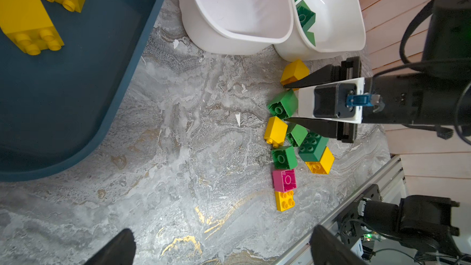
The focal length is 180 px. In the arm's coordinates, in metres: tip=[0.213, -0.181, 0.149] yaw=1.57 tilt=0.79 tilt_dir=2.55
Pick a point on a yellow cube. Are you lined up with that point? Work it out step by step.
Yellow cube: pixel (13, 0)
Where the gripper would land if it went straight down: (161, 198)
Error right in the image ~ -0.129 m
Error up in the image ~ 0.155 m
Image right, in the arm's axes = (cos(yaw), sin(yaw)) = (cos(1.57), sin(1.57)) = (0.001, 1.000)
Image up, in the arm's axes = (-sin(yaw), cos(yaw)) = (-1.000, 0.001)
Move = error right * image right + error up * image up = -0.129 * (0.001, 1.000) + 0.155 * (-1.000, 0.001) = (-0.155, -0.129) m
New position = tip + move = (0.213, -0.181) + (-0.155, -0.129) = (0.058, -0.310) m
Distance to move = sqrt((-0.155)**2 + (-0.129)**2) = 0.202 m
Lined up (within 0.02 m)? 0.202 >= 0.02, so no
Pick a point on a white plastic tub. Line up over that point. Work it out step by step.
White plastic tub: pixel (236, 10)
Where the gripper would land if it went straight down: (161, 198)
Error right in the image ~ 0.104 m
Error up in the image ~ 0.273 m
Image right, in the arm's axes = (cos(yaw), sin(yaw)) = (cos(1.57), sin(1.57)) = (0.001, 1.000)
Image up, in the arm's axes = (-sin(yaw), cos(yaw)) = (-1.000, 0.001)
Move = error right * image right + error up * image up = 0.104 * (0.001, 1.000) + 0.273 * (-1.000, 0.001) = (-0.273, 0.104) m
New position = tip + move = (0.213, -0.181) + (-0.273, 0.104) = (-0.060, -0.077) m
Distance to move = sqrt((-0.273)**2 + 0.104**2) = 0.292 m
Lined up before moving (within 0.02 m)? 0.292 >= 0.02, so no
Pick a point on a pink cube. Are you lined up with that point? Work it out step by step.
Pink cube: pixel (285, 183)
Where the gripper would land if it went straight down: (161, 198)
Error right in the image ~ 0.188 m
Error up in the image ~ 0.008 m
Image right, in the arm's axes = (cos(yaw), sin(yaw)) = (cos(1.57), sin(1.57)) = (0.001, 1.000)
Image up, in the arm's axes = (-sin(yaw), cos(yaw)) = (-1.000, 0.001)
Move = error right * image right + error up * image up = 0.188 * (0.001, 1.000) + 0.008 * (-1.000, 0.001) = (-0.008, 0.188) m
New position = tip + move = (0.213, -0.181) + (-0.008, 0.188) = (0.205, 0.007) m
Distance to move = sqrt((-0.008)**2 + 0.188**2) = 0.188 m
Lined up (within 0.02 m)? 0.188 >= 0.02, so no
